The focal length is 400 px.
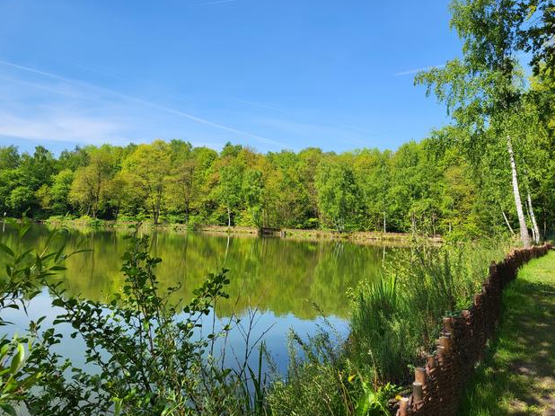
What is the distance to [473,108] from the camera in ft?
45.3

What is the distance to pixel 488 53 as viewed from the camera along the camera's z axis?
560 inches

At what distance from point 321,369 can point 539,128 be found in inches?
636

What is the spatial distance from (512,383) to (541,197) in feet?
98.7

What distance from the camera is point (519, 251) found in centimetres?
1139

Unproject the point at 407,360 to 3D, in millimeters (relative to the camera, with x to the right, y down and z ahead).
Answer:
(1400, 1646, 4290)

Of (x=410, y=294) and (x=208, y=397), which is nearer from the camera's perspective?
(x=208, y=397)

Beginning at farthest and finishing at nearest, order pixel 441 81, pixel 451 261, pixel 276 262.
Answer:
pixel 276 262
pixel 441 81
pixel 451 261

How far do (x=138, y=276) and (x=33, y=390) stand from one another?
323 centimetres

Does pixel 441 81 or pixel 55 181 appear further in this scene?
pixel 55 181

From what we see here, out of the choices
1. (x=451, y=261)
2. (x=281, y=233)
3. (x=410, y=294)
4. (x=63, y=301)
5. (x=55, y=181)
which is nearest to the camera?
(x=63, y=301)

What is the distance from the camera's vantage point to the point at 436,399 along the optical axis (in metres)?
2.77

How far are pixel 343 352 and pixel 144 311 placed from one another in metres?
2.48

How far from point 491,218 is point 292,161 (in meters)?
40.2

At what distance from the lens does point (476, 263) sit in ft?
26.0

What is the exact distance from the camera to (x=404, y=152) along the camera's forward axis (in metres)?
49.0

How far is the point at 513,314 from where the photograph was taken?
6583 mm

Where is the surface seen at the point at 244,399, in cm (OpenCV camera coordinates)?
(-27, 157, 327)

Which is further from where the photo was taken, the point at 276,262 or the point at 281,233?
the point at 281,233

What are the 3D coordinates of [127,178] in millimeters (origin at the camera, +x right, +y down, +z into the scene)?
(-21427, -4228, 56214)

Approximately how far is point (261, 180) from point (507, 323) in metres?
47.3

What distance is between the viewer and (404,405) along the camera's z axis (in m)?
2.25

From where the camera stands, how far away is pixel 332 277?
16.3 meters
